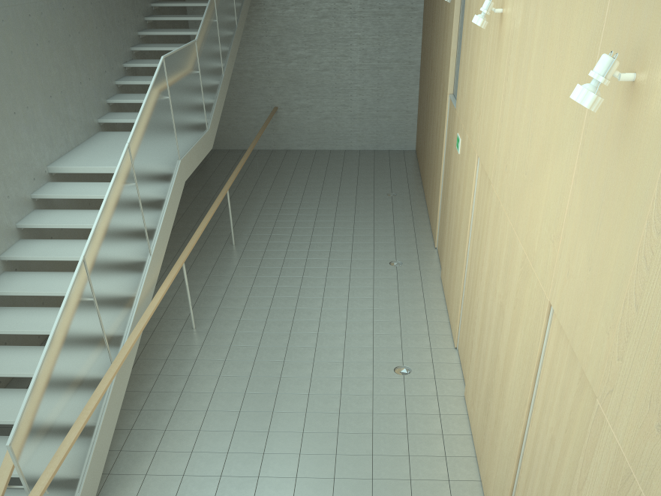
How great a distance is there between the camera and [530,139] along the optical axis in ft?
14.0

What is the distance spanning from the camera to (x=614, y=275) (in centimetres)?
258

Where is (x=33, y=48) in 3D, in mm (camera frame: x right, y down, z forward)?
(-3249, -2062, 8093)

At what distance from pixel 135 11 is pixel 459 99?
614 cm

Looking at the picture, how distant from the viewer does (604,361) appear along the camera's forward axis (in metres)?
2.56

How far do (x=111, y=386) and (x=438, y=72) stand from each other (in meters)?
7.27

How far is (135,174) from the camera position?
645cm

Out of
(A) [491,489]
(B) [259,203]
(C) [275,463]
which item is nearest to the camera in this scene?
(A) [491,489]

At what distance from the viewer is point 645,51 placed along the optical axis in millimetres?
2554

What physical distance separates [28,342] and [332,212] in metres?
5.78

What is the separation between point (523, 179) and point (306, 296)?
4516 mm

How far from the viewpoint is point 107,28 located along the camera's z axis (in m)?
10.4

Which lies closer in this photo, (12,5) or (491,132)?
(491,132)

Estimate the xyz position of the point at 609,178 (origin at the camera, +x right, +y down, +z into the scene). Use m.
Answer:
(1.13, -0.27, 2.76)

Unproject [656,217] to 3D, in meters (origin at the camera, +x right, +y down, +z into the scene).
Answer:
(1.10, -0.10, 2.26)

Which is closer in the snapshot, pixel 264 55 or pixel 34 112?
pixel 34 112

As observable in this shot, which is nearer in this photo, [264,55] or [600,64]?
[600,64]

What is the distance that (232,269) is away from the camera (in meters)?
9.32

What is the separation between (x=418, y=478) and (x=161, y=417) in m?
2.55

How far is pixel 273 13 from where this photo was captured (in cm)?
1474

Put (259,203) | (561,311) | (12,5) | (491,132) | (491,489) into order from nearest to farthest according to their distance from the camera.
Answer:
(561,311) < (491,489) < (491,132) < (12,5) < (259,203)

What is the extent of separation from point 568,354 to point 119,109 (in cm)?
892

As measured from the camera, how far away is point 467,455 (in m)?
5.34
